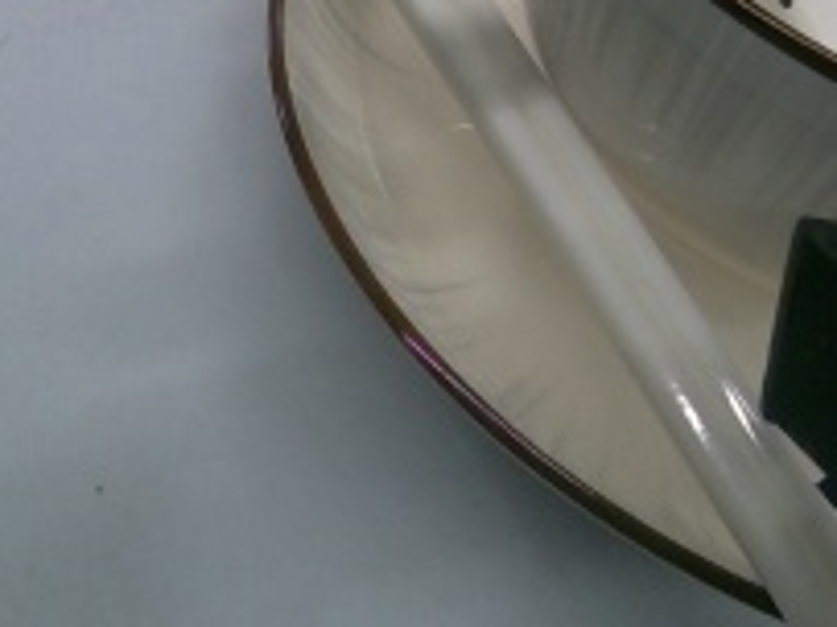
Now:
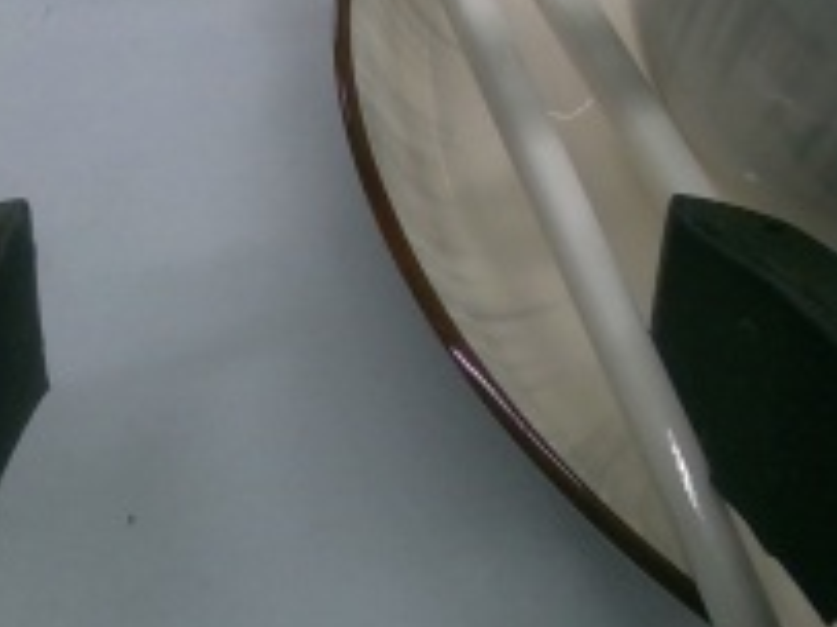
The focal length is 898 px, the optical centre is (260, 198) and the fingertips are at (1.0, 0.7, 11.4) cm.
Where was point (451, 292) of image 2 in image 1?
[386, 269]
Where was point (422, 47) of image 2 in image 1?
[349, 56]
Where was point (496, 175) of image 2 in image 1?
[423, 170]
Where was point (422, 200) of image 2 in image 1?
[355, 190]
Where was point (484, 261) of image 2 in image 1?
[416, 245]
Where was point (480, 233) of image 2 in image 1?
[411, 220]
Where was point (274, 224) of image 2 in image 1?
[219, 223]
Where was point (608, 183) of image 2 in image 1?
[534, 166]
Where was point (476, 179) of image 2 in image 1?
[404, 173]
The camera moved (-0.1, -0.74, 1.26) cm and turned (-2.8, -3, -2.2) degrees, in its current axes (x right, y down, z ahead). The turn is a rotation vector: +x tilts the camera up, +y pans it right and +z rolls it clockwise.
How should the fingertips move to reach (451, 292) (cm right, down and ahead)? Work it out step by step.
Same point in image 1: (386, 269)
Lens distortion: small
Corrected for the turn = (386, 269) rotated by (2.8, 3, 2.2) degrees = (432, 231)
Disparity in y = 231 - 292 = -61 px
Pixels from centre = 231 - 198 = 33 px
Depth = (focal length · move down - pixels from centre · move ahead) / disparity = (898 · (-0.74) - 33 · 1.26) / (-61) = (-664.52 - 41.58) / (-61) = -706.1 / (-61) = 11.6 cm
Right of the camera = (x - centre x) · depth / focal length = (451 - 260) · 11.6 / 898 = 2.5 cm
Down from the camera = (y - centre y) · depth / focal length = (292 - 198) · 11.6 / 898 = 1.2 cm
Offset = (right, down, depth) - fingertips = (2.5, 1.2, 11.6) - (1.0, 0.7, 11.4) = (1.5, 0.5, 0.2) cm
Between the fingers? yes
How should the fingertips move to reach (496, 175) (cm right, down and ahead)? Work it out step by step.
Same point in image 1: (423, 170)
Lens distortion: small
Corrected for the turn = (423, 170) rotated by (2.8, 3, 2.2) degrees = (474, 133)
Disparity in y = 133 - 175 = -42 px
Pixels from centre = 133 - 198 = -65 px
Depth = (focal length · move down - pixels from centre · move ahead) / disparity = (898 · (-0.74) - (-65) · 1.26) / (-42) = (-664.52 - (-81.9)) / (-42) = -582.62 / (-42) = 13.9 cm
Right of the camera = (x - centre x) · depth / focal length = (496 - 260) · 13.9 / 898 = 3.7 cm
Down from the camera = (y - centre y) · depth / focal length = (175 - 198) · 13.9 / 898 = -0.4 cm
Offset = (right, down, depth) - fingertips = (3.7, -0.4, 13.9) - (1.0, 0.7, 11.4) = (2.7, -1.1, 2.5) cm
Between the fingers? no
